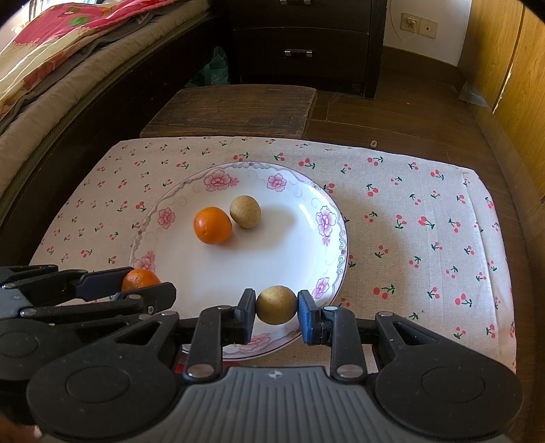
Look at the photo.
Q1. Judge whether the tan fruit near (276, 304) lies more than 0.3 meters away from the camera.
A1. no

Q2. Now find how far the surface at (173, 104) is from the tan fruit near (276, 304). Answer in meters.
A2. 0.430

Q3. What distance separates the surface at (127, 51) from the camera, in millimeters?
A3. 355

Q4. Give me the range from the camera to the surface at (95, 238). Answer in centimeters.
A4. 25.1

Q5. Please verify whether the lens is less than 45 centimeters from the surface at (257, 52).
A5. no

